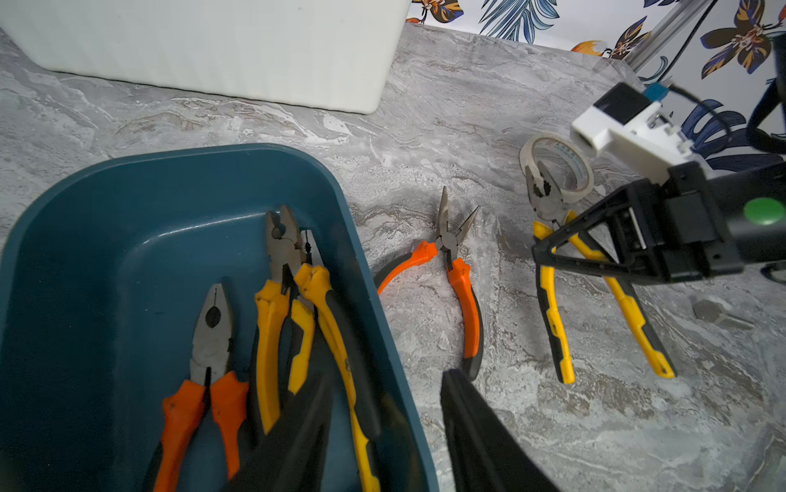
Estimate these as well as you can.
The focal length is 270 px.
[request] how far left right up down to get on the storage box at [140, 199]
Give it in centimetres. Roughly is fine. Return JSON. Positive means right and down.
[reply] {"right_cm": -16, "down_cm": -2}
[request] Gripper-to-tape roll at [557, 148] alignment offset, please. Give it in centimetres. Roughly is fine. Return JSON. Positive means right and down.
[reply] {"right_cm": 23, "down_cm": -1}
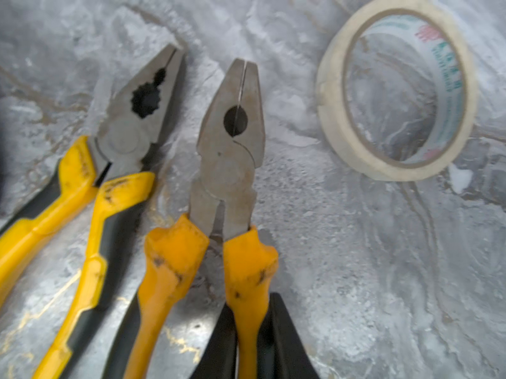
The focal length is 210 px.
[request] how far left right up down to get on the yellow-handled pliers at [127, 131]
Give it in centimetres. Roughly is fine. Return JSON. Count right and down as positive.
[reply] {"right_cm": -6, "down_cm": -7}
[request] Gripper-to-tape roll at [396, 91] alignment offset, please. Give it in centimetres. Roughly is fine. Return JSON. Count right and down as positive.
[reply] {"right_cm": 9, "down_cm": -8}
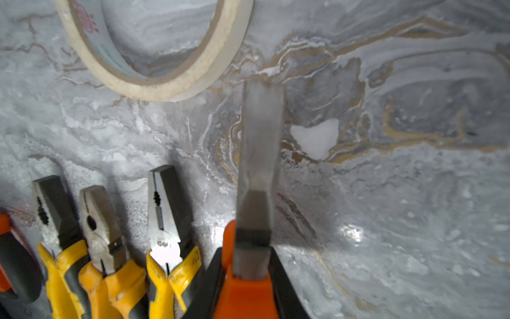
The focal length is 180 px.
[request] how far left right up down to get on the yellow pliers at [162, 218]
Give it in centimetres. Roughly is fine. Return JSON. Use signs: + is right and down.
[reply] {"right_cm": -5, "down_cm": -1}
